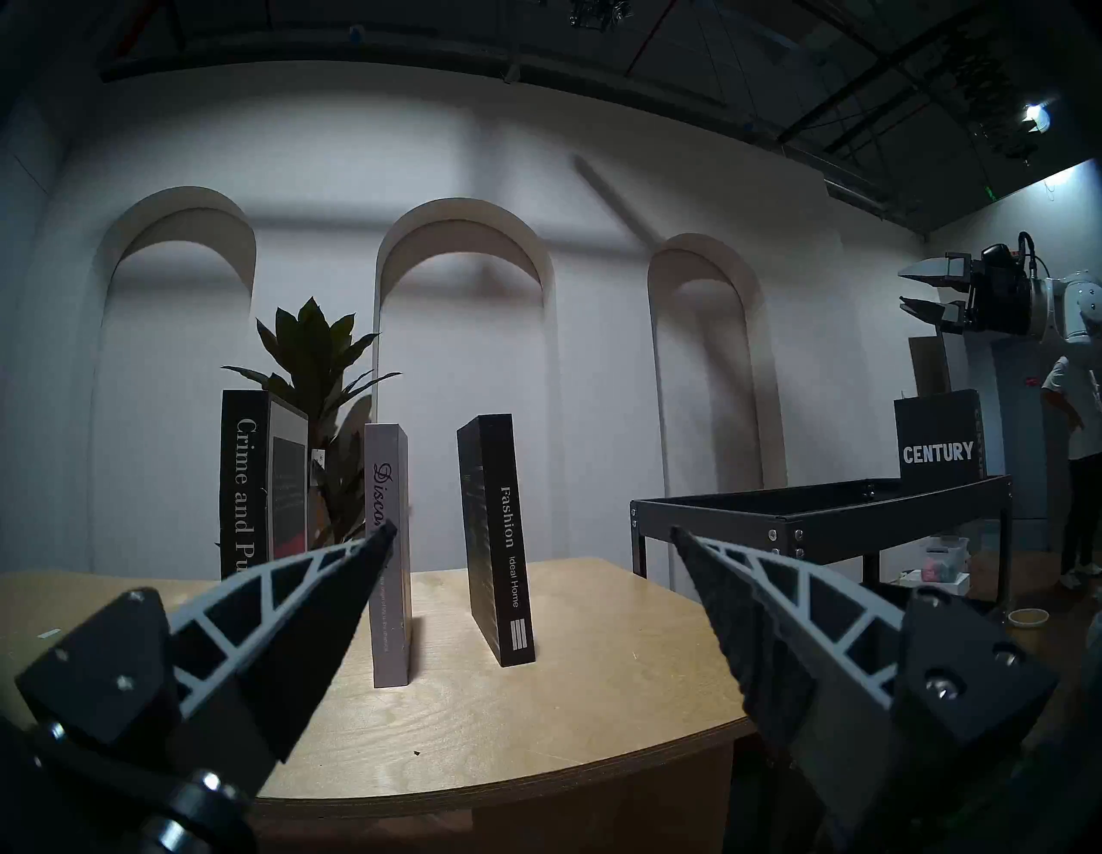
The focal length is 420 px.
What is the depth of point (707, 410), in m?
2.302
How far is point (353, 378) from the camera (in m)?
1.619
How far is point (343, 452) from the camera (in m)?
1.528
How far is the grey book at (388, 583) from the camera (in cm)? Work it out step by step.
Physical size ~ 23.8 cm
Endpoints: (384, 424), (391, 686)
Size in pixels = sqrt((391 - 384)**2 + (686 - 424)**2) = 262 px
Depth = focal length * physical size / size in pixels = 420 * 23.8 / 262 = 38.2 cm
